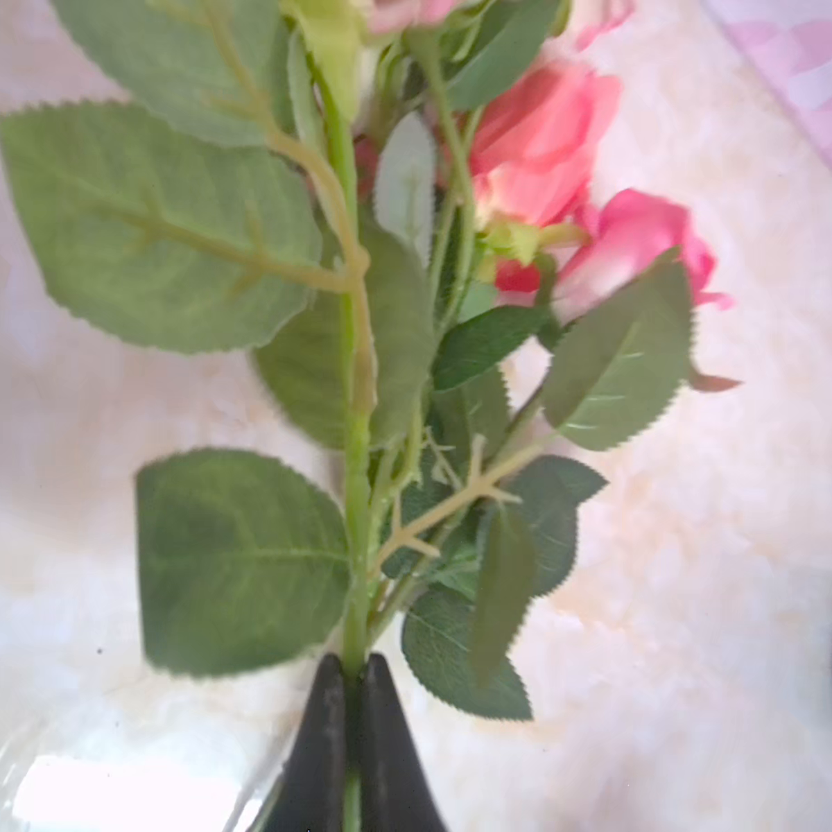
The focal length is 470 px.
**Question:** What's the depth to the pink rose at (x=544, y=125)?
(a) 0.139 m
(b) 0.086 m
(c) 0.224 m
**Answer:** a

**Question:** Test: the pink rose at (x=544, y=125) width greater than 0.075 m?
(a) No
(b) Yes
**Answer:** a

